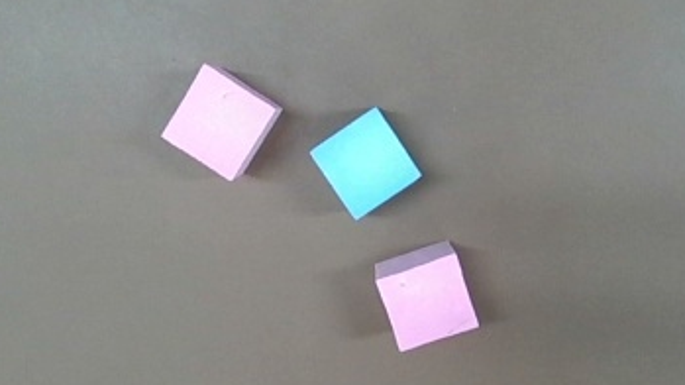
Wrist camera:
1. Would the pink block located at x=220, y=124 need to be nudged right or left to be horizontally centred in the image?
right
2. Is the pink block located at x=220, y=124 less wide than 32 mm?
no
